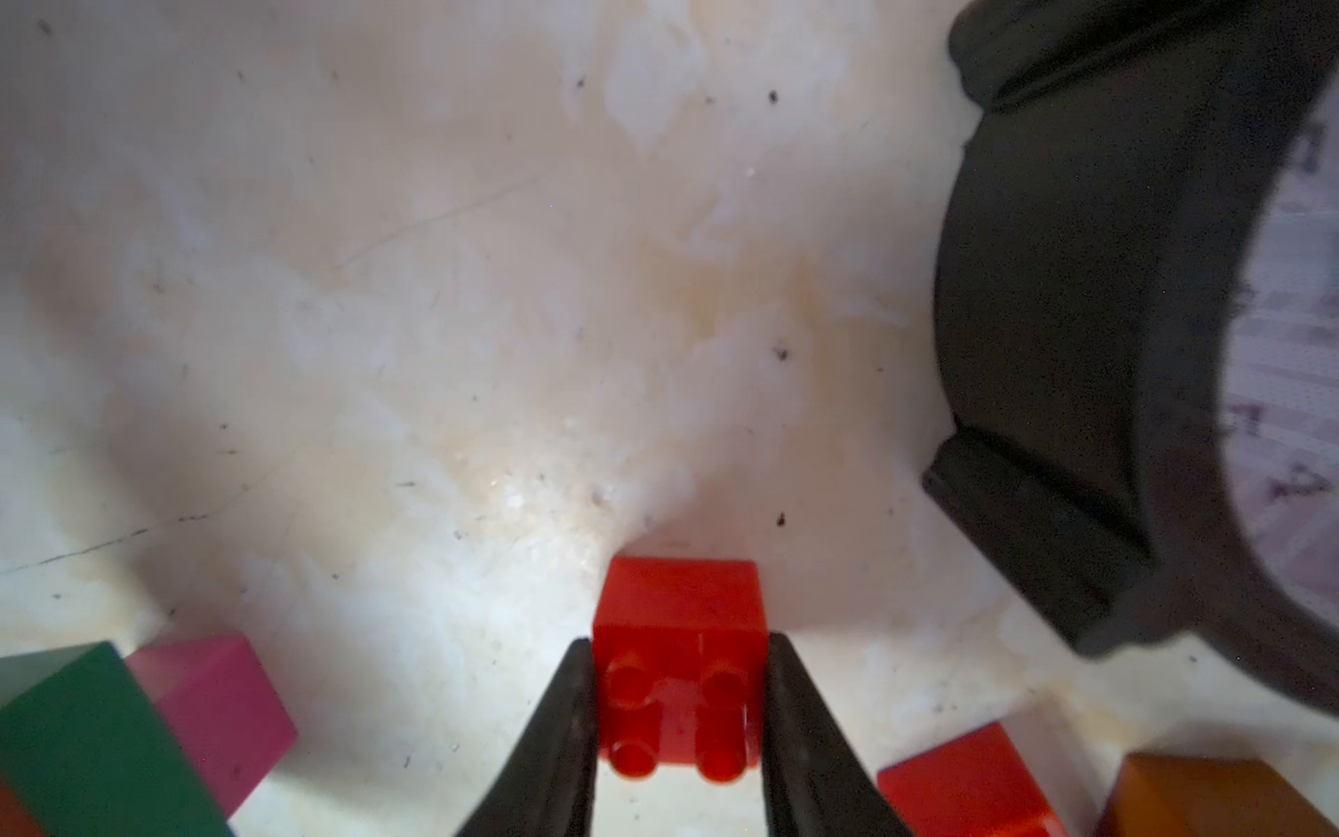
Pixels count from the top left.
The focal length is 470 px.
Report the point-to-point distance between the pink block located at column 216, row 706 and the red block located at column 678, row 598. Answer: My estimate is 112 millimeters.
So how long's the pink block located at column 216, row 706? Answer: Estimated 36 millimeters.
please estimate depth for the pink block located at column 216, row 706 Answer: Its depth is about 107 millimeters.
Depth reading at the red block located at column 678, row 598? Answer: Estimated at 87 millimeters.
